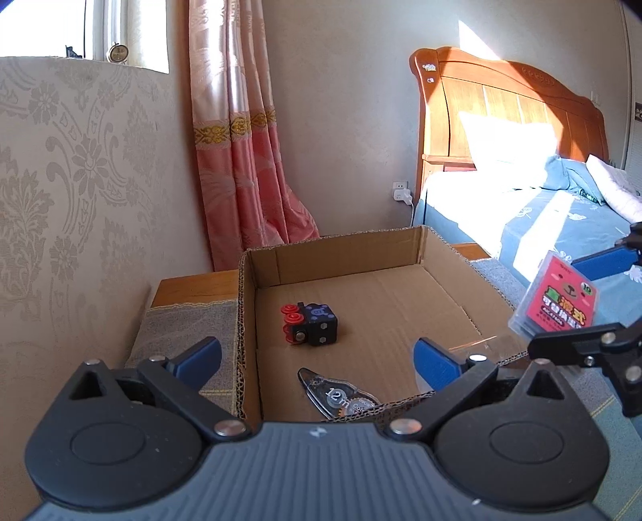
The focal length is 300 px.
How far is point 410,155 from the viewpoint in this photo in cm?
140.6

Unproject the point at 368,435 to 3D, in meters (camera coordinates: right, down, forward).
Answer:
(0.011, 0.036, 0.057)

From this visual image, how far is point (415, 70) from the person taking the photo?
1.099 m

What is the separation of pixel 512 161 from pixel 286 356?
1.458 metres

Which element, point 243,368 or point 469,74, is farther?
point 469,74

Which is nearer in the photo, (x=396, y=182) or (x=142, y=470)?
(x=142, y=470)

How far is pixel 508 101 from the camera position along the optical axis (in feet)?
3.787

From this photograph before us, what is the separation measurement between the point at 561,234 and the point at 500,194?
342 mm

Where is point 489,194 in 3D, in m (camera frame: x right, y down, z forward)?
(0.679, -0.293, 1.013)

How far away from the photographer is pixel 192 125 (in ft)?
2.439

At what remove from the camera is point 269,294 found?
1.254 feet

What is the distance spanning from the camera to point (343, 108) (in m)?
1.241

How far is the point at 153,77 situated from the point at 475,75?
4.670ft

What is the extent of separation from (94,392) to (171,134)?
662 millimetres

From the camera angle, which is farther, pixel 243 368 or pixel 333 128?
pixel 333 128

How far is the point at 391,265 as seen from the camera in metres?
0.421

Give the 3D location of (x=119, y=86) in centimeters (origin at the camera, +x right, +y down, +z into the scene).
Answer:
(-29.3, -27.0, 30.9)

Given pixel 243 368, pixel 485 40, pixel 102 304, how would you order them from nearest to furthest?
1. pixel 243 368
2. pixel 102 304
3. pixel 485 40

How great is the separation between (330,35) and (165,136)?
99.3 cm

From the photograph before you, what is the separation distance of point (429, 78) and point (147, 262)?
133.9 cm

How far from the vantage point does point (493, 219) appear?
0.861 m

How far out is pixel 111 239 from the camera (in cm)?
32.0

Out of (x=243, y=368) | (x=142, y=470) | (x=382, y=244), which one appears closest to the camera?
(x=142, y=470)
